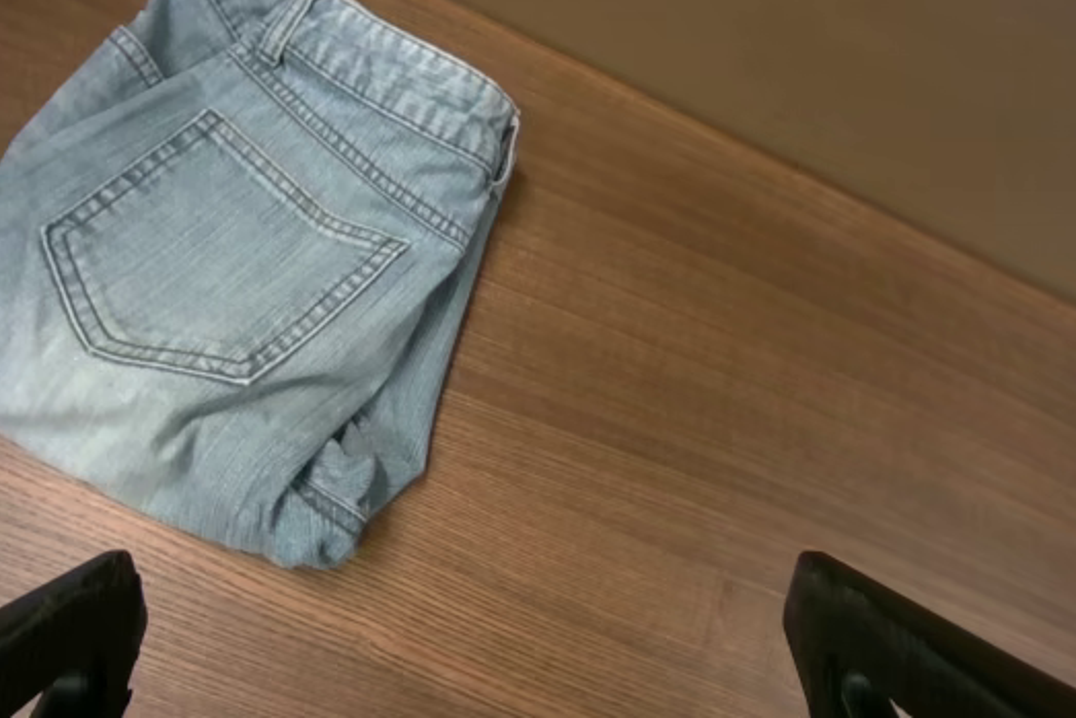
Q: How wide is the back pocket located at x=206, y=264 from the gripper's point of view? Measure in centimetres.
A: Roughly 12.6 cm.
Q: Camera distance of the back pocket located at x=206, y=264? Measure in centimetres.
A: About 30.5 cm from the camera.
